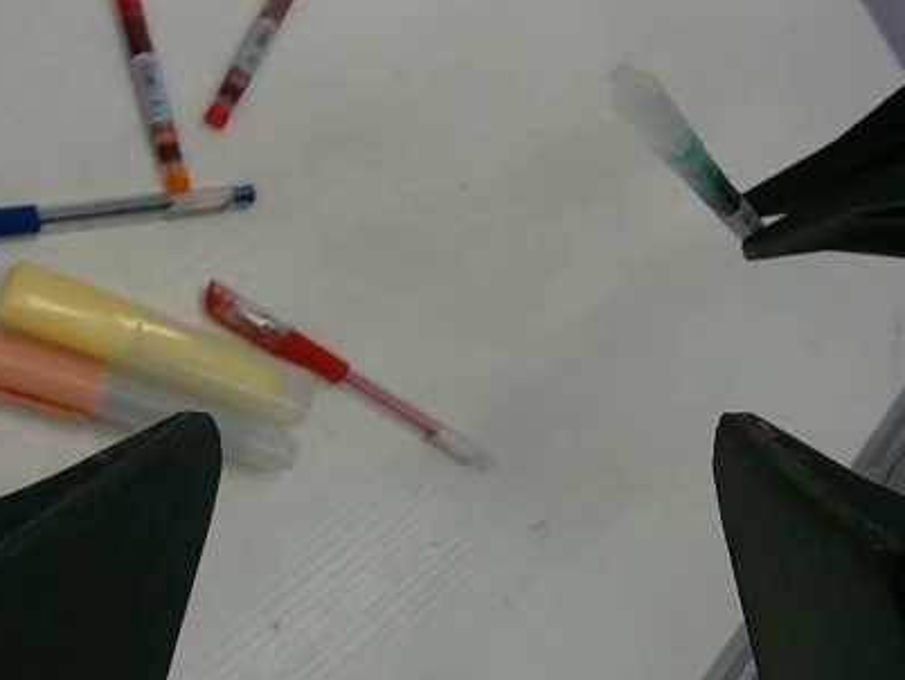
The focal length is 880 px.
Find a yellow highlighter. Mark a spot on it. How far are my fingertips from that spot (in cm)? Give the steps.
Where the fingertips would meet: pixel (462, 429), depth ≈ 14.9 cm
Yellow highlighter: pixel (48, 305), depth ≈ 30.2 cm
Ahead = object depth − fingertip depth = 30.2 − 14.9 = 15.3 cm
Right of the fingertips ≈ -14.9 cm
Down from the fingertips ≈ -2.6 cm
Straight-line distance = √(ahead² + right² + down²) = √(15.3² + (-14.9)² + (-2.6)²) = 21.5 cm
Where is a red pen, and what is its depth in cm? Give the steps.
Pixel: (248, 320)
Edges: (205, 295), (487, 464)
Size in pixels = √((487 − 205)² + (464 − 295)²) = 329 px
Physical size ≈ 14.3 cm
Distance from the camera = focal length × physical size / size in pixels = 880 × 14.3 / 329 = 38.2 cm
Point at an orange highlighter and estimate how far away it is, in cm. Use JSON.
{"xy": [19, 368], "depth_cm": 29.1}
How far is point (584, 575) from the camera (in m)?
0.413
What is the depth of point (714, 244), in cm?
52.5
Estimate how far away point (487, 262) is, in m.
0.431
